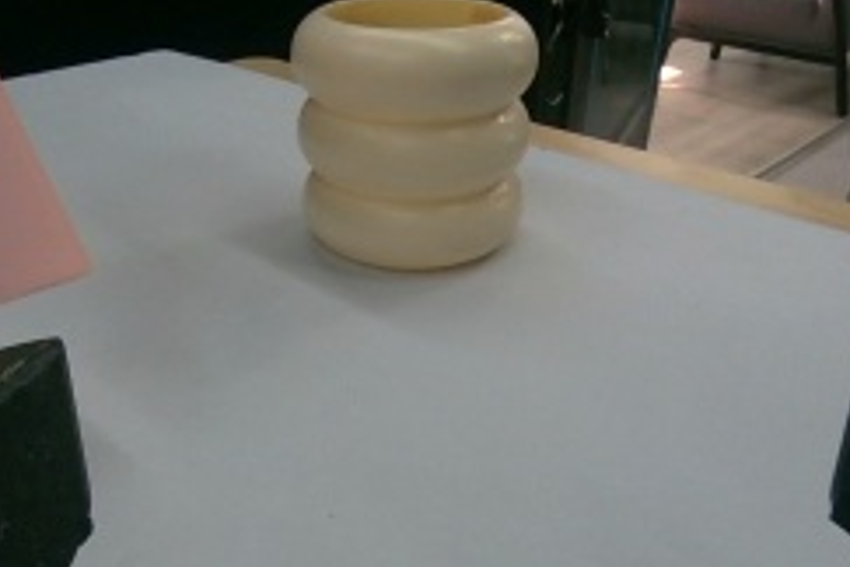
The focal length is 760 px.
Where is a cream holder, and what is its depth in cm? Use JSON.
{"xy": [414, 61], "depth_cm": 27.9}
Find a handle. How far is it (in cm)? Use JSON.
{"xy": [22, 236], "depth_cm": 20.3}
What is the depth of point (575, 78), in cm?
157.9
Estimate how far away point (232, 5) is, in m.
1.059
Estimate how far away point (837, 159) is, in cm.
255.5
